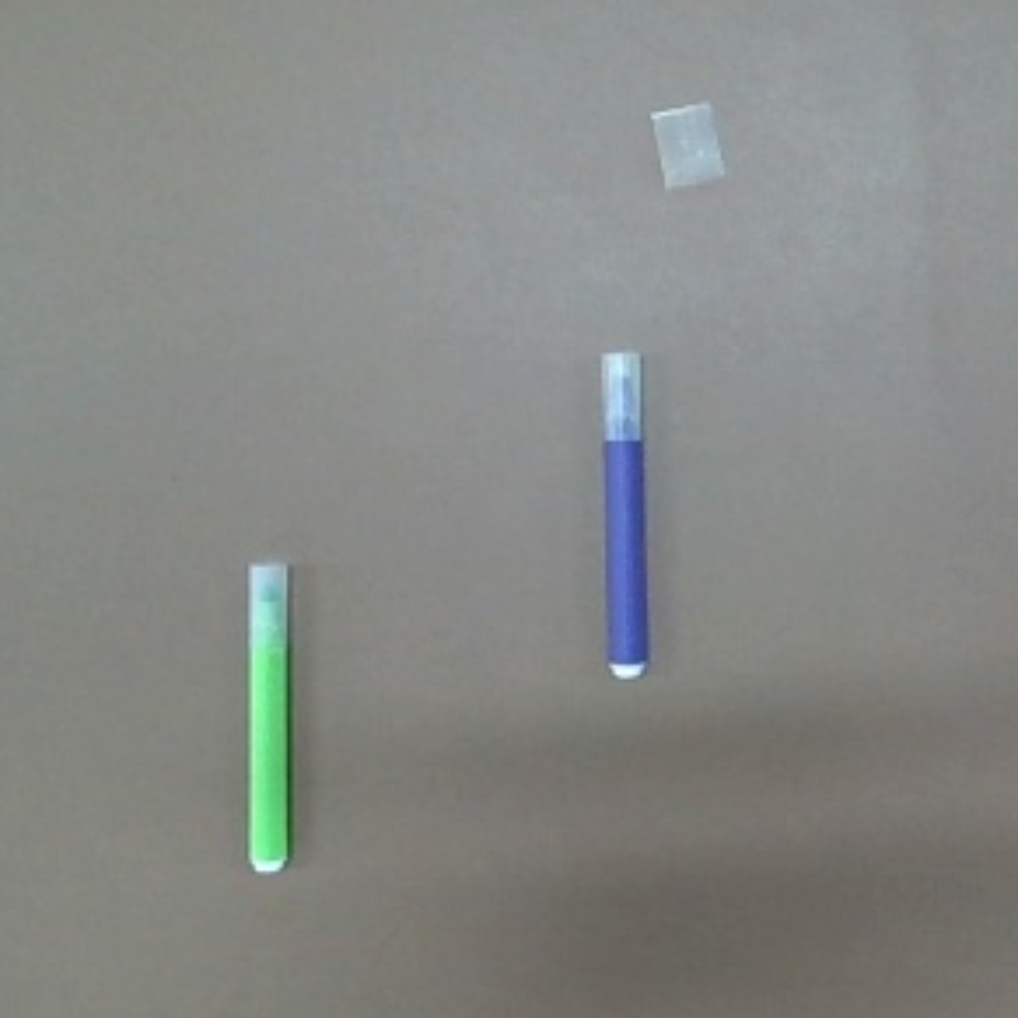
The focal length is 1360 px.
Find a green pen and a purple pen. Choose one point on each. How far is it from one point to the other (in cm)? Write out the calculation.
Green pen: pixel (271, 578), depth ≈ 56.5 cm
Purple pen: pixel (620, 369), depth ≈ 54.4 cm
Gap in the image plane ≈ 17.0 cm
Depth gap = 56.5 − 54.4 = 2.1 cm
Straight-line distance = √(gap in the image plane² + depth gap²) = √(17.0² + 2.1²) = 17.1 cm
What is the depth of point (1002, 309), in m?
0.537
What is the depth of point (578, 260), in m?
0.541
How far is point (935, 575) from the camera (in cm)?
55.6
